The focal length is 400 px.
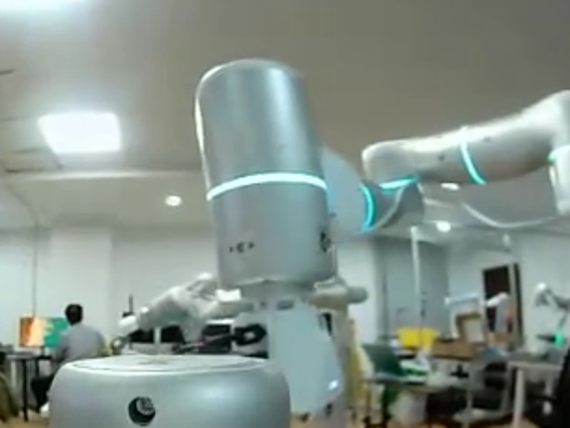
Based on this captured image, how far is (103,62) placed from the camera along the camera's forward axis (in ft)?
7.192

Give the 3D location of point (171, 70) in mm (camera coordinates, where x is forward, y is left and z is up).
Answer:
(2415, 671, 974)

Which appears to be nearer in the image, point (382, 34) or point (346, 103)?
point (382, 34)

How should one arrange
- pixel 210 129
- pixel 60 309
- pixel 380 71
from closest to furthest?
pixel 210 129
pixel 380 71
pixel 60 309

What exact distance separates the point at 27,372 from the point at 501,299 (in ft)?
19.592

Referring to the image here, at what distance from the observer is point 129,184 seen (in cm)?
388.7

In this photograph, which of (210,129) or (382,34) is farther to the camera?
(382,34)

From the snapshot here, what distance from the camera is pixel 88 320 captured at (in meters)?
4.121

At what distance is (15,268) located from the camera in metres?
4.004

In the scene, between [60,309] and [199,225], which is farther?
[199,225]

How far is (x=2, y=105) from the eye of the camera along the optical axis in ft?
7.437

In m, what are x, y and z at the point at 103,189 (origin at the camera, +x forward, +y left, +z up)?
(3.901, 1.879, 0.322)

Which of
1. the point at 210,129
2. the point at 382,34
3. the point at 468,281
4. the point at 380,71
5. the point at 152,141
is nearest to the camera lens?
the point at 210,129

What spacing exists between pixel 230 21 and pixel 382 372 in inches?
87.23

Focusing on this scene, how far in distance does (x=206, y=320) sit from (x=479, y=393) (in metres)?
3.801

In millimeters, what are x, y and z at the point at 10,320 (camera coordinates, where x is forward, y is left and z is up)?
(3778, 3259, -1149)

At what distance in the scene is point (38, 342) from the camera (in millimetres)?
3652

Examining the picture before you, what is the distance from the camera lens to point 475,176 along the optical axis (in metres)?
0.612

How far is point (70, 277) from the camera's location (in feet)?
13.789

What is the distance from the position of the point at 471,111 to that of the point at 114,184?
11.162 ft

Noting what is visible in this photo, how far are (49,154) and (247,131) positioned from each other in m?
3.537

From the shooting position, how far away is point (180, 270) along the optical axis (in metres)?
4.674

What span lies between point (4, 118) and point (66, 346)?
7.223ft
